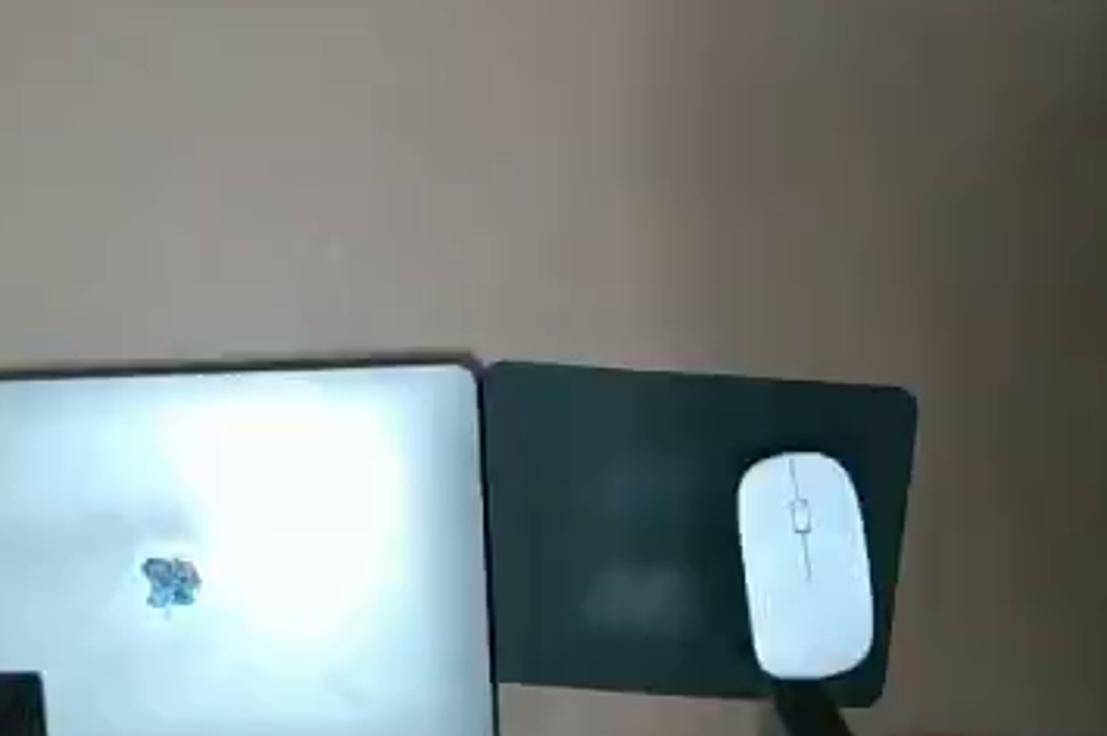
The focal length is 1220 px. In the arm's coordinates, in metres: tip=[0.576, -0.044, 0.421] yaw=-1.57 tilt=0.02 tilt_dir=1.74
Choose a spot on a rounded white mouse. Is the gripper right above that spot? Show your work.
Rounded white mouse: pixel (806, 566)
Spot straight below the gripper: (490, 291)
Offset right in the picture ≈ 0.148 m
Offset up in the picture ≈ -0.126 m
Picture right, in the arm's axes = (cos(yaw), sin(yaw)) = (cos(-1.57), sin(-1.57)) = (0.001, -1.000)
Picture up, in the arm's axes = (-sin(yaw), cos(yaw)) = (1.000, 0.001)
Move = offset right · picture right + offset up · picture up = 0.148 · (0.001, -1.000) + (-0.126) · (1.000, 0.001) = (-0.126, -0.148) m
Goal = tip + move = (0.576, -0.044) + (-0.126, -0.148) = (0.450, -0.192) m
Length of the move = √((-0.126)² + (-0.148)²) = 0.194 m
Lined up (within 0.02 m)? 0.194 ≥ 0.02, so no
